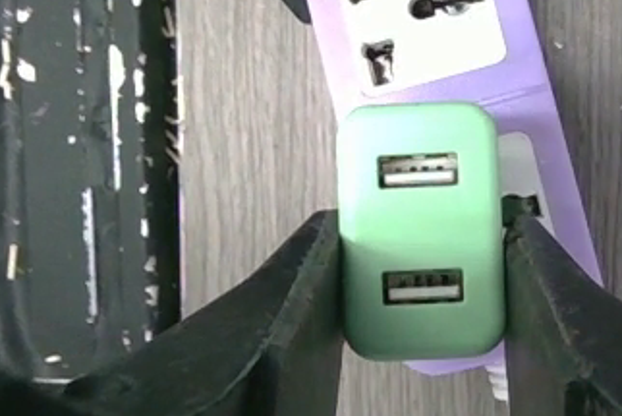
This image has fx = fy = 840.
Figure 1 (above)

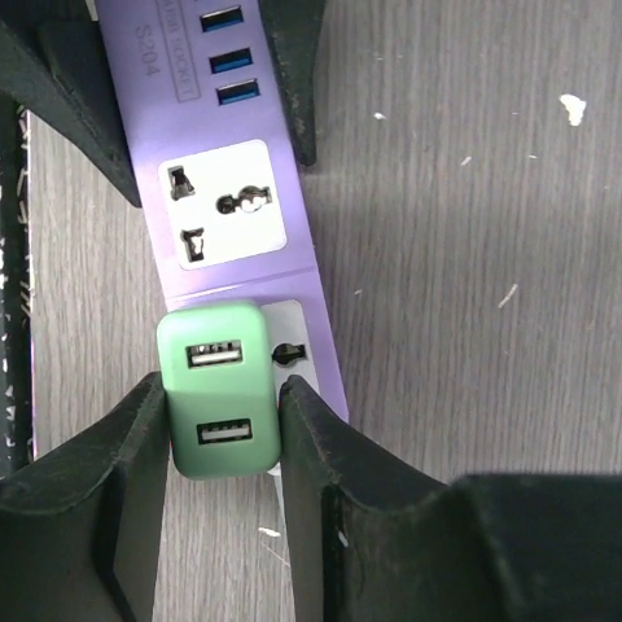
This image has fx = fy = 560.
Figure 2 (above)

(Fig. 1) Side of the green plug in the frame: right.
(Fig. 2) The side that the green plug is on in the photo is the left.
